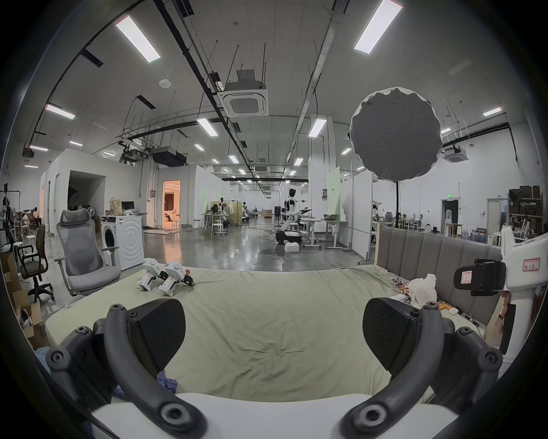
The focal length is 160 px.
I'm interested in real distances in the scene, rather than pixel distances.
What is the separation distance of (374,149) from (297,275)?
1218 mm

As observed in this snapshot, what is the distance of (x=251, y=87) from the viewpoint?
2.551 metres

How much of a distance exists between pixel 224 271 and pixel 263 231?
5664mm

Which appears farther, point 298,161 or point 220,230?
point 298,161

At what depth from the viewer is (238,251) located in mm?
3821

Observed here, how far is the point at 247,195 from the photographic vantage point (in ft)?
26.442

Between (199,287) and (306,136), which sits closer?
(199,287)

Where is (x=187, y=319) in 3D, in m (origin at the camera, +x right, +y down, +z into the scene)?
(-0.382, 0.436, 0.556)

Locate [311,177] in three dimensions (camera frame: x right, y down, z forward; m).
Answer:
(1.509, -1.724, 6.403)

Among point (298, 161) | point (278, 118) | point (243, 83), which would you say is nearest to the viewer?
point (243, 83)

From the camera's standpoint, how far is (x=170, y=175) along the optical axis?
6.818m

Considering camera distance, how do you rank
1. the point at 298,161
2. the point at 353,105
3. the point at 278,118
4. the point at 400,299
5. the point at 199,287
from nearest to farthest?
1. the point at 400,299
2. the point at 199,287
3. the point at 353,105
4. the point at 278,118
5. the point at 298,161

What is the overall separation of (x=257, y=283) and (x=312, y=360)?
65.4 centimetres

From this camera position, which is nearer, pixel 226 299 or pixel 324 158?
pixel 226 299

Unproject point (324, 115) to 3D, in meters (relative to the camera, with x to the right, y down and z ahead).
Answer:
(2.164, -4.550, 5.918)

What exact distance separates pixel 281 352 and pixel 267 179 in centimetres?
798.8

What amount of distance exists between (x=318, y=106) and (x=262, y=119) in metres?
2.614

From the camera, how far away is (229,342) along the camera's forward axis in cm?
46.3

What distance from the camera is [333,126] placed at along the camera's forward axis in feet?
21.248

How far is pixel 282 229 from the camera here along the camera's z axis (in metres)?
4.514

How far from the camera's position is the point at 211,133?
4536 mm

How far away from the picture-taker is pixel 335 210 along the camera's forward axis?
4052 millimetres

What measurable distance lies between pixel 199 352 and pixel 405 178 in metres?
1.819
